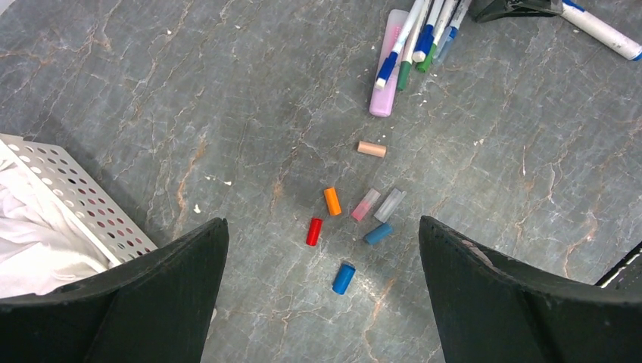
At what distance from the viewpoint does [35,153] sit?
324 millimetres

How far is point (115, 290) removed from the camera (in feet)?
0.234

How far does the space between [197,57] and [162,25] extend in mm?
54

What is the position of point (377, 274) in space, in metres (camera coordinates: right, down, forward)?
(0.059, 0.106, 0.374)

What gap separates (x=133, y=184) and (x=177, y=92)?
0.117 metres

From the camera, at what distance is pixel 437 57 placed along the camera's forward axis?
362mm

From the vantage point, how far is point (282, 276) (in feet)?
1.235

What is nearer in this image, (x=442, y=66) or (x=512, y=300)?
(x=512, y=300)

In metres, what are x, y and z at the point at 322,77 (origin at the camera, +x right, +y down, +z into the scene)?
(-0.004, -0.119, 0.370)

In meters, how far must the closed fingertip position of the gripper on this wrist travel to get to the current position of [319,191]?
0.224

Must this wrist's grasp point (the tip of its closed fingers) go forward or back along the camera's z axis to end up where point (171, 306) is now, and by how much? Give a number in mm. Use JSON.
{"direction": "back", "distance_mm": 55}

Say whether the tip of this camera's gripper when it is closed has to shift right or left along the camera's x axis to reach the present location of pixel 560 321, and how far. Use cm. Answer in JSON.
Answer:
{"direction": "right", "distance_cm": 4.4}

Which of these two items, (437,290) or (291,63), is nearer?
(437,290)

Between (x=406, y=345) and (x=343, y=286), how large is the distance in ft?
0.341

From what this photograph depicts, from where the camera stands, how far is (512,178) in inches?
14.52

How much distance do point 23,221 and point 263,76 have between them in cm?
26.9

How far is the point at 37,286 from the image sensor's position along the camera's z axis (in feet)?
0.889

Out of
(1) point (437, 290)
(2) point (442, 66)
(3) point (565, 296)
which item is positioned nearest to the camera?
(3) point (565, 296)

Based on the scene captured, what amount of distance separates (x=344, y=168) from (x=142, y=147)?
234mm

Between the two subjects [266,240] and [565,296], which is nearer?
[565,296]

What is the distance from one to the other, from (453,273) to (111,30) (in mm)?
442

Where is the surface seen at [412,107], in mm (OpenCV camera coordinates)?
(97, -85, 369)

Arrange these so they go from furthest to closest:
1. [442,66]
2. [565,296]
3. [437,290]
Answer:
[442,66]
[437,290]
[565,296]

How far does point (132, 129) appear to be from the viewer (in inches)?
14.75

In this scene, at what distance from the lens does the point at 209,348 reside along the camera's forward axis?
1.247 feet

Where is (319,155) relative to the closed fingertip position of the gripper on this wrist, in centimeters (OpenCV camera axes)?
(-0.6, -4.9, 22.3)

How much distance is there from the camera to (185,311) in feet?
0.338
